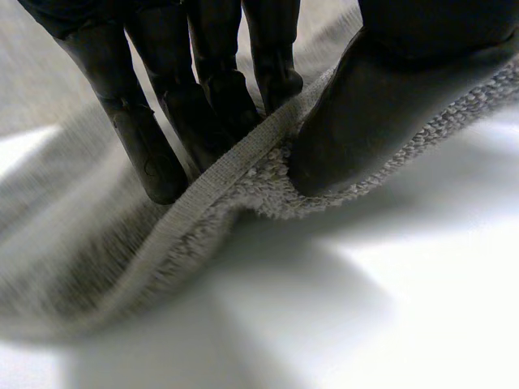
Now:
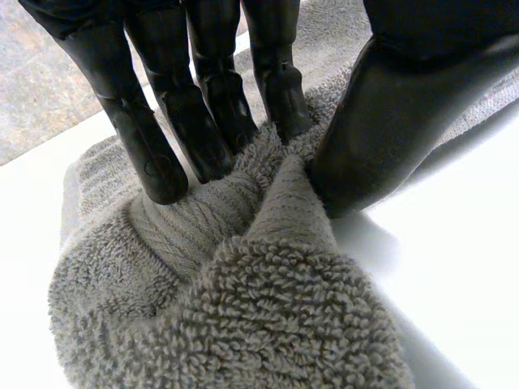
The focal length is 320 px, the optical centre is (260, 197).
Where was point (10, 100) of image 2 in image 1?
out of view
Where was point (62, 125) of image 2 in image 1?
out of view
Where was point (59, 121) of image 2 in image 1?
out of view
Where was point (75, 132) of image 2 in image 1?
out of view
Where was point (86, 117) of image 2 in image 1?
out of view
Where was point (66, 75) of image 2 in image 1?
out of view
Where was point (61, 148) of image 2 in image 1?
out of view
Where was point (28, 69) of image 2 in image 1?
out of view
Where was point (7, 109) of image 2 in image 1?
out of view
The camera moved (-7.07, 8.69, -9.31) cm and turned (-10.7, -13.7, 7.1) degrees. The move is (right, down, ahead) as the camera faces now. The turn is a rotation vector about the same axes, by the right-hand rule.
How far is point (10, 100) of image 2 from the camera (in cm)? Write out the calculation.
Match in image 1: out of view, so can't triangulate
Depth ~ 53.4 cm
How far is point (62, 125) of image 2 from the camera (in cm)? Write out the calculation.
Match in image 1: out of view, so can't triangulate
Depth ~ 58.1 cm
